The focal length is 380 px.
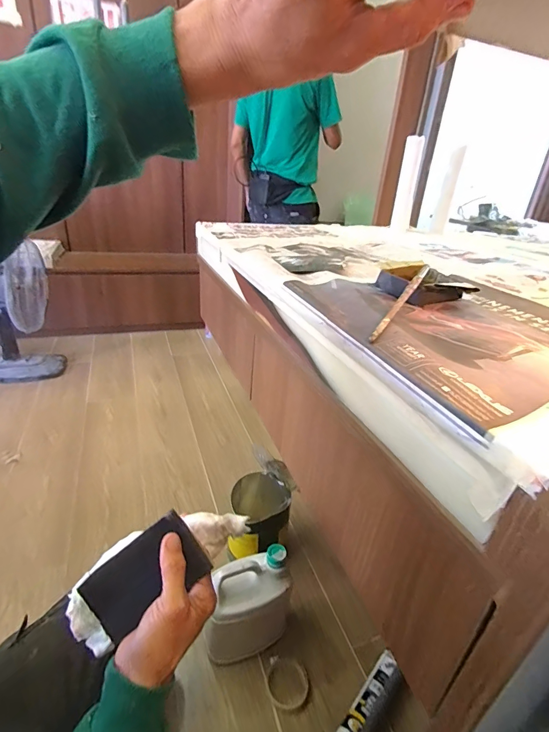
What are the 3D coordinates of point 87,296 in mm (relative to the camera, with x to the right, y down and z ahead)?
(-989, -368, 1989)

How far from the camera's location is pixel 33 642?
1.733 ft

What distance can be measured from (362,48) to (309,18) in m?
0.034

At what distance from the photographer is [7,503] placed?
41.87 inches

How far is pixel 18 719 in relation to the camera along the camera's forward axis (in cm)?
47.0

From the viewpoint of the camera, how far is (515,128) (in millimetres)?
2159

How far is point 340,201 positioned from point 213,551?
273.5 cm

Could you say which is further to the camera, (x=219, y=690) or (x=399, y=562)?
(x=219, y=690)

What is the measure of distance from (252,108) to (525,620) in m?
1.955

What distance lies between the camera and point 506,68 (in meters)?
2.050

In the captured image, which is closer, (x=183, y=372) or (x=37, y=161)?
(x=37, y=161)

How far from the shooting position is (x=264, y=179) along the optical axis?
1773 millimetres

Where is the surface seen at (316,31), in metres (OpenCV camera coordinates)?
(0.021, -0.169, 0.189)

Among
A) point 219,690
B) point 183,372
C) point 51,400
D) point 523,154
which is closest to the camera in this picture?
point 219,690

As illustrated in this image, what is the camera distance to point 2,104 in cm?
22.6

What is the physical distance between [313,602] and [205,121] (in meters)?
2.238

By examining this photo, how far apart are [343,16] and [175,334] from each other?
82.64 inches

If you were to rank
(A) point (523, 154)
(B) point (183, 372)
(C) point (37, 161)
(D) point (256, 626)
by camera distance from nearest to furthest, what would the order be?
(C) point (37, 161) < (D) point (256, 626) < (B) point (183, 372) < (A) point (523, 154)

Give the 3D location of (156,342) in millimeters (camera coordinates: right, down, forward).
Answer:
(-657, -132, 2099)

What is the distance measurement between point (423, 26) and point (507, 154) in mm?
2621

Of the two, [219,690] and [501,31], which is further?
[219,690]

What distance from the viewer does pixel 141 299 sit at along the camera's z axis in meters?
2.080

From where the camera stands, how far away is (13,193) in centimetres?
24.2
